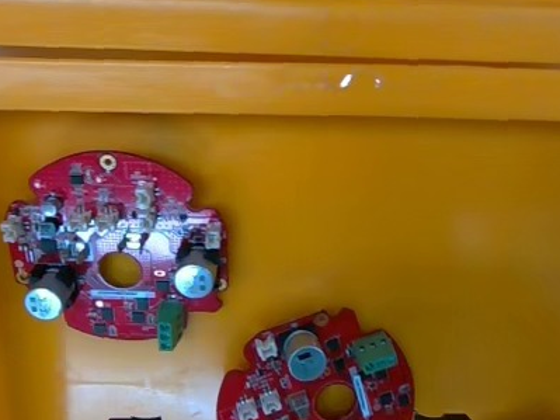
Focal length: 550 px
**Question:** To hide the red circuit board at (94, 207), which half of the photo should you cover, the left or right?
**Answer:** left

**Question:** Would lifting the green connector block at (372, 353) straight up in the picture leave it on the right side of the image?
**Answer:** yes

